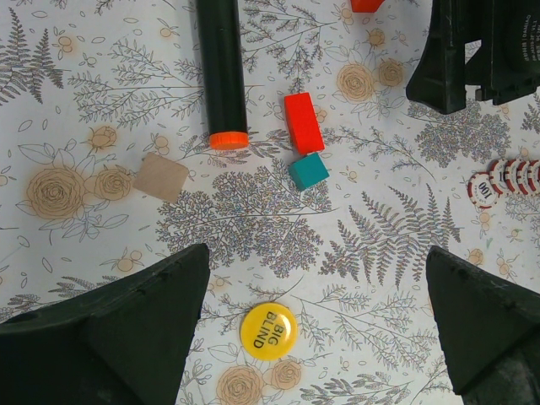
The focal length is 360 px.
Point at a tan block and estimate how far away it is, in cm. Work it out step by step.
Pixel: (160, 176)
Edges: (140, 168), (181, 187)
Span in the image = sqrt((181 - 140)^2 + (187 - 168)^2) = 45 px
Physical span: about 3.6 cm
Distance from the camera = focal length * physical span / span in the image = 360 * 3.6 / 45 = 28.8 cm
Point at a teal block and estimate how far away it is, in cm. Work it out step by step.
Pixel: (308, 170)
Edges: (293, 179), (323, 163)
Span in the image = sqrt((323 - 293)^2 + (179 - 163)^2) = 34 px
Physical span: about 3.1 cm
Distance from the camera = focal length * physical span / span in the image = 360 * 3.1 / 34 = 32.8 cm
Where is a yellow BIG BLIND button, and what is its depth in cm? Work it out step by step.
Pixel: (268, 331)
Edges: (240, 331), (298, 331)
Span in the image = 298 - 240 = 58 px
Physical span: about 5.1 cm
Distance from the camera = focal length * physical span / span in the image = 360 * 5.1 / 58 = 31.7 cm
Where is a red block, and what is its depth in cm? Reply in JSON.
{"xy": [304, 121], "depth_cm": 32.7}
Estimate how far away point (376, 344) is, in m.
0.35
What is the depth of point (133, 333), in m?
0.09
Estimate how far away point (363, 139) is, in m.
0.36
